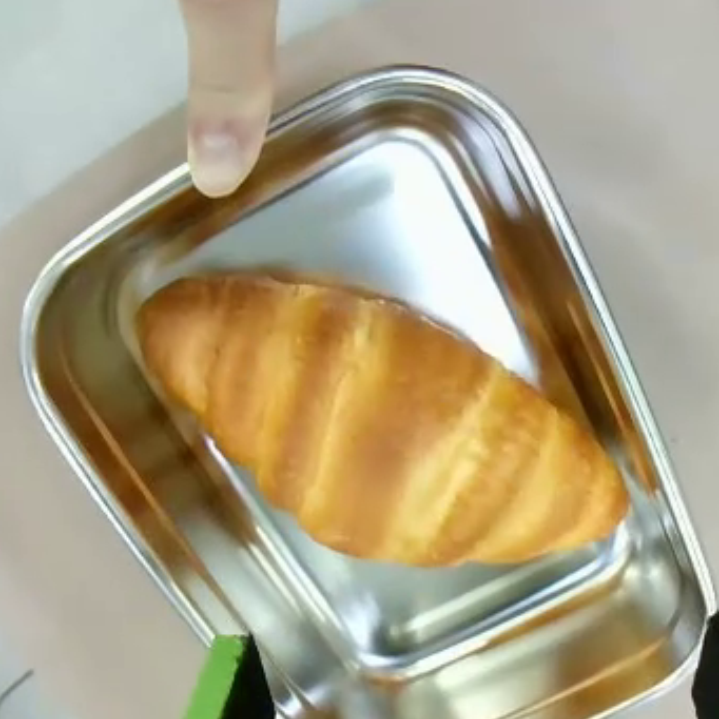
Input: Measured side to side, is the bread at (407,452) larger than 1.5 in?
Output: yes
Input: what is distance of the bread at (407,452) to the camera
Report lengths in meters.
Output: The camera is 0.186 m from the bread at (407,452).
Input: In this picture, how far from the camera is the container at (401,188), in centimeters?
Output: The container at (401,188) sits about 20.4 cm away.
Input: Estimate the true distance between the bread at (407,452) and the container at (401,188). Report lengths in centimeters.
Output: approx 7.5 cm
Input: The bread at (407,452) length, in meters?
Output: Best guess, 0.125 m.
